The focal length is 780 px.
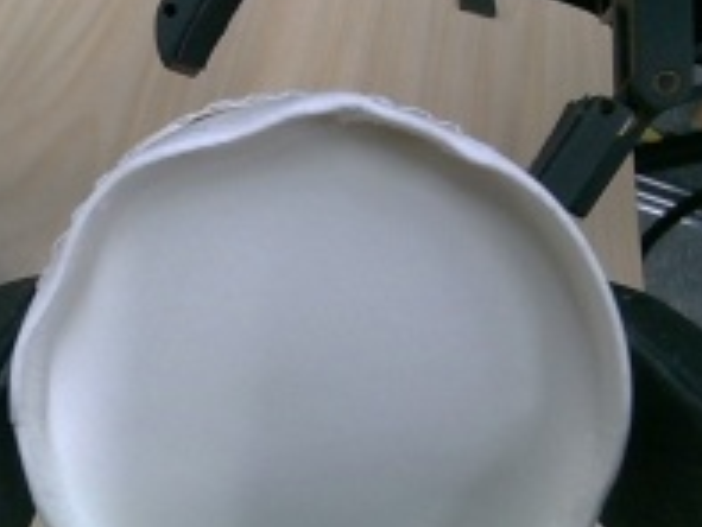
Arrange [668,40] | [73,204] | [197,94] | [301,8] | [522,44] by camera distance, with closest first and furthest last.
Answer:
[668,40]
[73,204]
[197,94]
[301,8]
[522,44]

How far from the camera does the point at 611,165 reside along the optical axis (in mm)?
165

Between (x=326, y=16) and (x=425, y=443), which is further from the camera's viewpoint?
(x=326, y=16)

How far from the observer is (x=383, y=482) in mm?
81

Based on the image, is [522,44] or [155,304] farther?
[522,44]

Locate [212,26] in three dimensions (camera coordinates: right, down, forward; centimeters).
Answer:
(-3.1, -5.3, 17.1)

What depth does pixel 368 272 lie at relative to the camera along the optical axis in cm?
7.7

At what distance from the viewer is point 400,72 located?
372mm

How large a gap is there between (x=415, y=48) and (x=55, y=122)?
180mm

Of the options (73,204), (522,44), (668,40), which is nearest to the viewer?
(668,40)

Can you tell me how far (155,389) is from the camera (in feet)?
0.25

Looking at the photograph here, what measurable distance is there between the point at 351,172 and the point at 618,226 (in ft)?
1.01

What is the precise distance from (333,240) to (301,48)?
299 mm

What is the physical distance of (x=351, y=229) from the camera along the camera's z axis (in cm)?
7.7

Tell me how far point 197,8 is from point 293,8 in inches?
8.62

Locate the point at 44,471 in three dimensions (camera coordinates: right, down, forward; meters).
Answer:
(-0.031, 0.021, 0.074)

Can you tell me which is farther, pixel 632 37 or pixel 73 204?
pixel 73 204

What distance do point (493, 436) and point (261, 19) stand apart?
0.32m

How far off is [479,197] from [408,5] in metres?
0.35

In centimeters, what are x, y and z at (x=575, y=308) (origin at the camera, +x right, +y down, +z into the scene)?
(2.2, 0.4, 8.1)

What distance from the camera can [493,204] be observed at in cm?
7.8

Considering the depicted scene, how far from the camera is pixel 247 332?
0.251ft

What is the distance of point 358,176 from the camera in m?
0.08
